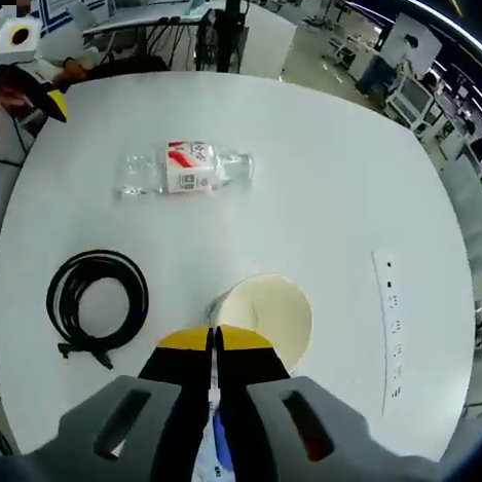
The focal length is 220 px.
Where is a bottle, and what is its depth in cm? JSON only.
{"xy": [190, 165], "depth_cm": 22.5}
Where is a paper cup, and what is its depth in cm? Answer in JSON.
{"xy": [265, 304], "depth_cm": 12.1}
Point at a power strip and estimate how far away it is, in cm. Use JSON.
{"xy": [386, 271], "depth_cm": 25.6}
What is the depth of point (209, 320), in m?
0.21
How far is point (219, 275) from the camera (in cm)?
23.1
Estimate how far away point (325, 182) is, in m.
0.31
